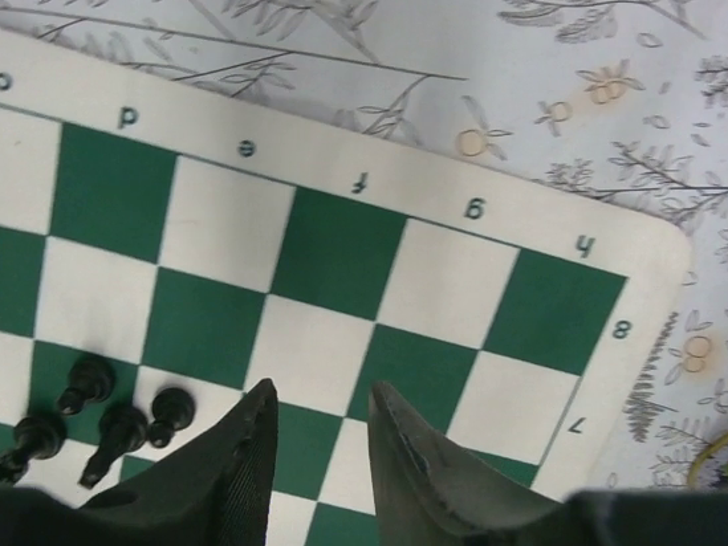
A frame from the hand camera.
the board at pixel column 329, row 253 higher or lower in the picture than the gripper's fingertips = higher
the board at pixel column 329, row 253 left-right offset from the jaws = right 0.2cm
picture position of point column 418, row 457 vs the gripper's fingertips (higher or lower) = lower
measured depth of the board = 18.5cm
